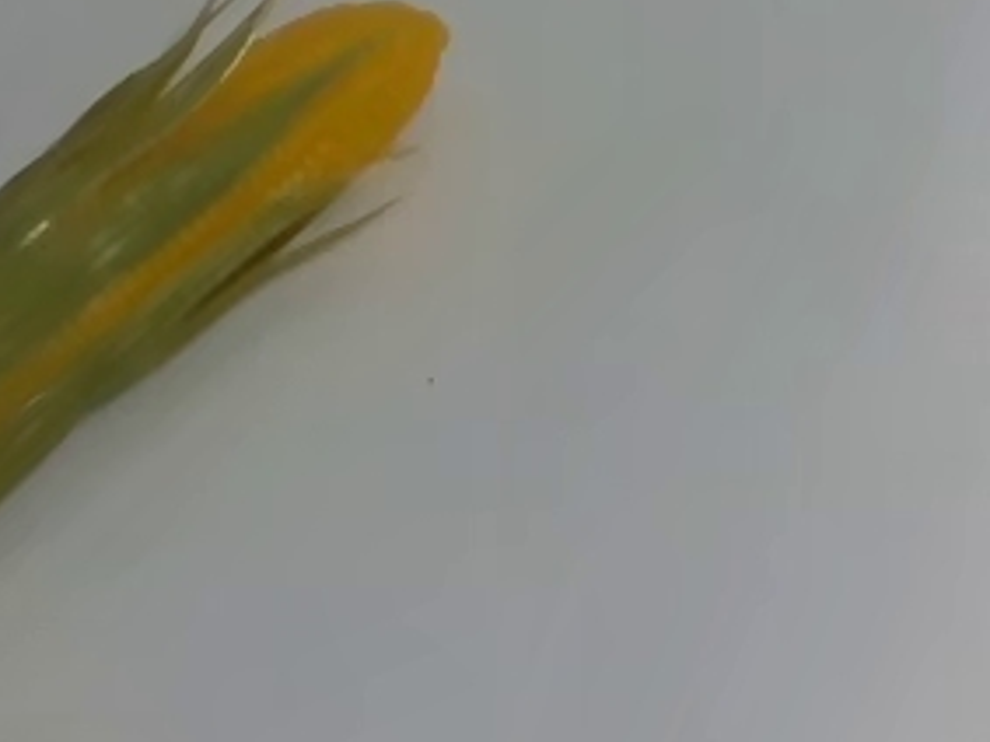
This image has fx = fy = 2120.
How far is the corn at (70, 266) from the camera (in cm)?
42.2
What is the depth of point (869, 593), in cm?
41.7
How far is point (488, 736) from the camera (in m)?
0.396
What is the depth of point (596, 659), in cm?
40.6
